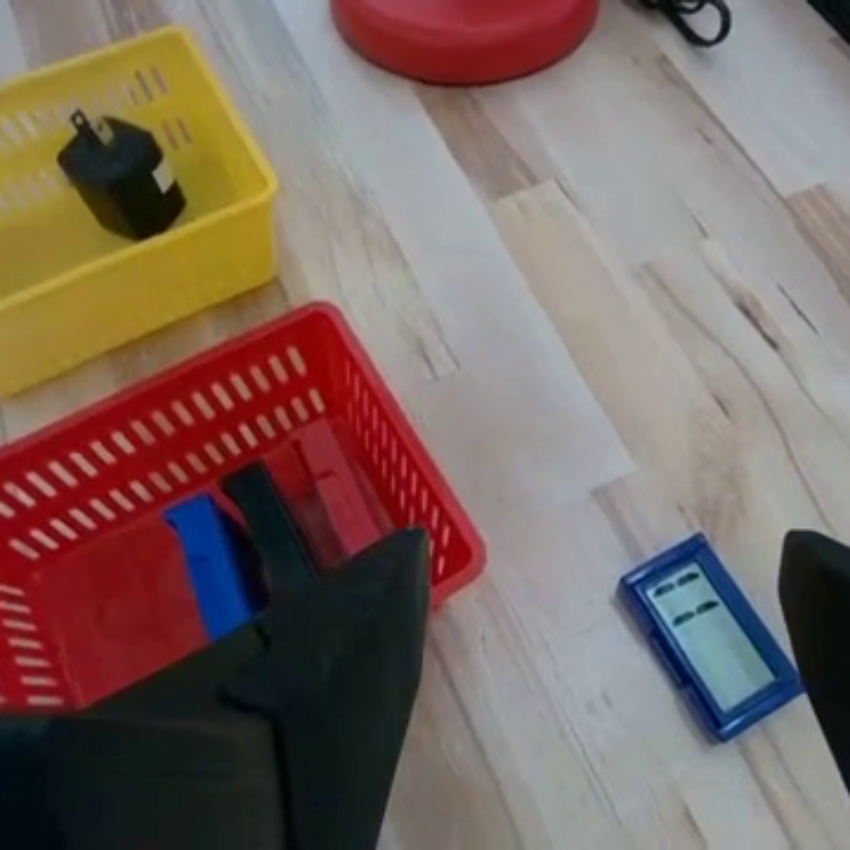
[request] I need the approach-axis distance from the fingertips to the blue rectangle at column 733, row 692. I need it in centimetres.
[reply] 11.1 cm.
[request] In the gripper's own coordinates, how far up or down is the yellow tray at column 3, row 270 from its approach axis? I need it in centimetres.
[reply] Roughly 0.5 cm up.
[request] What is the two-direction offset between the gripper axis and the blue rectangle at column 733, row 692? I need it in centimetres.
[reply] The gripper should go 5.4 cm right and 11.4 cm down.
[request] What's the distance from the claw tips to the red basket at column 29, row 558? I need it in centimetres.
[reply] About 24.8 cm straight-line.
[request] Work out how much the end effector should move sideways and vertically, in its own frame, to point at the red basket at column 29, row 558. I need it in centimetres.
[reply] Aligning the claw with the red basket at column 29, row 558 in gripper coordinates takes 18.9 cm left and 8.0 cm down.
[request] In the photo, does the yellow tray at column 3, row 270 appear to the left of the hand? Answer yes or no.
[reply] yes
